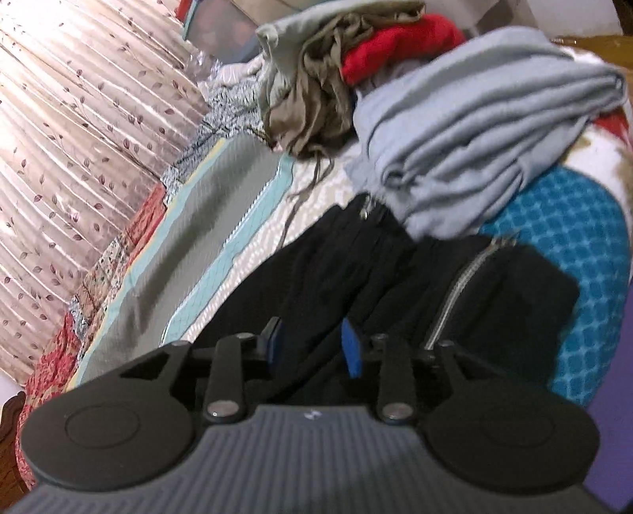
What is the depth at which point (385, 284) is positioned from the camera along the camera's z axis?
7.56 inches

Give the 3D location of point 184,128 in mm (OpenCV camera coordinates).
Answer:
(-605, -605, 1211)

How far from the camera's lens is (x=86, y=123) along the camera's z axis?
940 millimetres

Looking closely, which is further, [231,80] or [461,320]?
[231,80]

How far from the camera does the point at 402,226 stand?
212mm

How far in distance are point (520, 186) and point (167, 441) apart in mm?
220

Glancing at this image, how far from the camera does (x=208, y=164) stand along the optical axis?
64.8 centimetres

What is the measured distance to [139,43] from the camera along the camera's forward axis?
3.039 feet

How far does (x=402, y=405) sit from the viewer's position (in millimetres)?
57

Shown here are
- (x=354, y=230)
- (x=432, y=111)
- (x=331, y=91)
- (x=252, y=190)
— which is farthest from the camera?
(x=252, y=190)

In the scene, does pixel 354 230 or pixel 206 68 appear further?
pixel 206 68

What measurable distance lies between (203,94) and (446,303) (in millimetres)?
1300

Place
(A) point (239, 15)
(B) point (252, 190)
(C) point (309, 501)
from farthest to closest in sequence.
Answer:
1. (A) point (239, 15)
2. (B) point (252, 190)
3. (C) point (309, 501)

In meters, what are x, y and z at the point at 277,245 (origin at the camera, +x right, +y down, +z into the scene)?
(-0.044, -0.015, 0.373)

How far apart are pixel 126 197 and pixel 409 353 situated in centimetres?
143.1

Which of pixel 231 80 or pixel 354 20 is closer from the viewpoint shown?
pixel 354 20

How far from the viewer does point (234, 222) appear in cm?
55.1

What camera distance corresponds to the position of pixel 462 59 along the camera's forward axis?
7.58 inches

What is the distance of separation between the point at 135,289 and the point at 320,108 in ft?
1.886

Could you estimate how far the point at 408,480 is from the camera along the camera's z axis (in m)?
0.037

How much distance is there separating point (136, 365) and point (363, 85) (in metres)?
0.341

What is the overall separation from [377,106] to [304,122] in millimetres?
125

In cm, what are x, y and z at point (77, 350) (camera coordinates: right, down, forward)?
(-90.8, 35.9, 83.8)
